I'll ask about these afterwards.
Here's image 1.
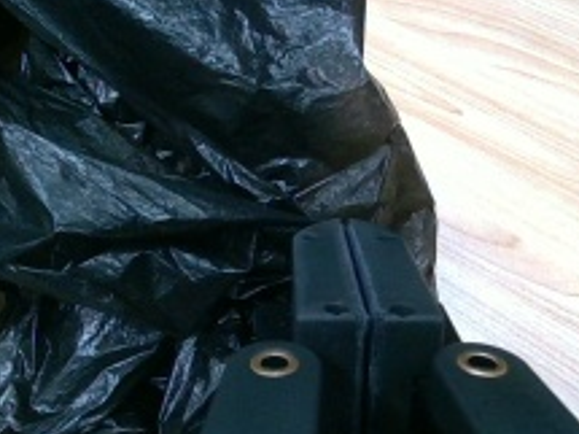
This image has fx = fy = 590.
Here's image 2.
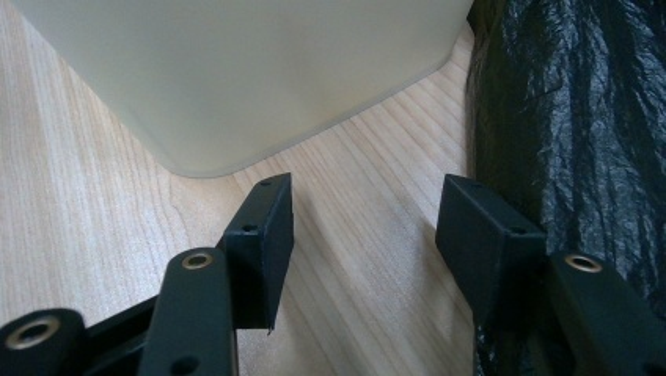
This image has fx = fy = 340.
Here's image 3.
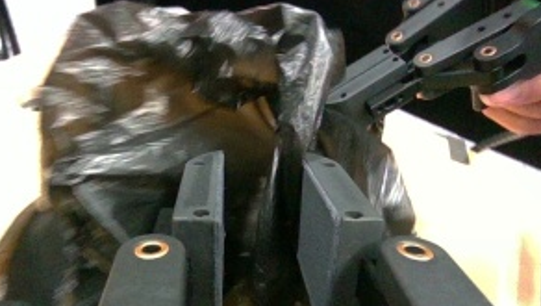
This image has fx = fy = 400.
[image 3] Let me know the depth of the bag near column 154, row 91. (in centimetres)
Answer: I'd estimate 14.0 centimeters.
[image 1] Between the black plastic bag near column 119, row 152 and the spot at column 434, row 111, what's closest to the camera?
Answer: I'd say the black plastic bag near column 119, row 152.
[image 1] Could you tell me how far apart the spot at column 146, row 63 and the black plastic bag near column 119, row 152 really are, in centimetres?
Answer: It comes to 2.2 centimeters.
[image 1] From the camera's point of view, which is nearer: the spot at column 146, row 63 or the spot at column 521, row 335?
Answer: The spot at column 146, row 63, it seems.
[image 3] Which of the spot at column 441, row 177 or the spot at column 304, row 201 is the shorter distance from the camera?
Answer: Should be the spot at column 304, row 201.
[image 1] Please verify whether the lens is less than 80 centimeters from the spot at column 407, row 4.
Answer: Yep
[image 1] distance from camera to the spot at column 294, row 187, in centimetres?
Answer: 14.6 centimeters from the camera.
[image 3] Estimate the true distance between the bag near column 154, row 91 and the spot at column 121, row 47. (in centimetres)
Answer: Best guess: 2.3 centimeters.
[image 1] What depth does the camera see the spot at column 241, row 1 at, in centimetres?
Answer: Somewhere near 14.8 centimeters.
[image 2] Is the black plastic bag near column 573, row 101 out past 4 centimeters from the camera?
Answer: Yep
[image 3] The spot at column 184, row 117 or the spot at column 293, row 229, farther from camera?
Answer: It would be the spot at column 184, row 117.
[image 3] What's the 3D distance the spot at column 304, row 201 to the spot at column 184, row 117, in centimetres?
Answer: I get 5.6 centimeters.
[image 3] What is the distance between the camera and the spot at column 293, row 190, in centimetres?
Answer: About 10.6 centimeters.
